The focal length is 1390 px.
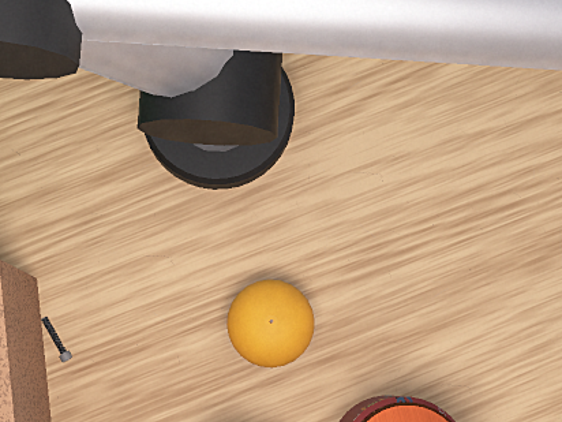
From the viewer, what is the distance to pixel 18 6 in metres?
0.687

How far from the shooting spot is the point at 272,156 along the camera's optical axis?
106.1 centimetres

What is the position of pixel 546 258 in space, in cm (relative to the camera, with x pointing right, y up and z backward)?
(20.6, -3.7, -109.0)

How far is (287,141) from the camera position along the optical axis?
3.497 feet

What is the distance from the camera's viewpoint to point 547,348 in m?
1.082

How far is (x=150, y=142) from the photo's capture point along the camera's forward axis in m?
1.061

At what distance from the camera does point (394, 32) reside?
74.1 cm

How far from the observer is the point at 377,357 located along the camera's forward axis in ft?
3.535

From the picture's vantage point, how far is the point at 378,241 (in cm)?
108.9

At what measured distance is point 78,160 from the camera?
1.091 meters
